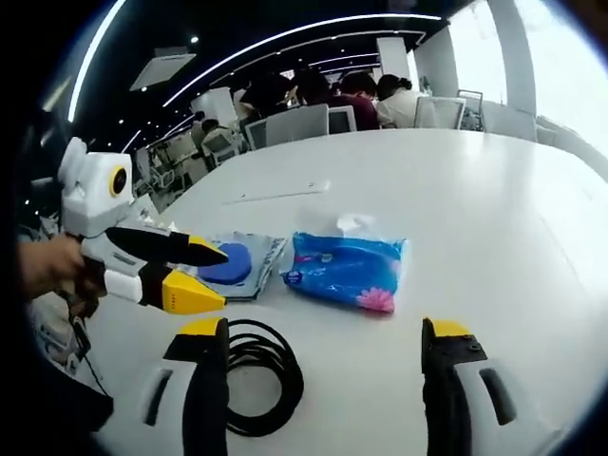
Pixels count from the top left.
distance camera to pixel [313, 278] (centimetres):
22
pixel [274, 179] depth (from camera) (centimetres):
59
pixel [392, 134]/pixel [425, 192] farther from lens:
pixel [392, 134]
dist pixel [313, 278] to pixel [318, 242] (centimetres):
4
pixel [408, 230] depth estimate (centimetres):
28
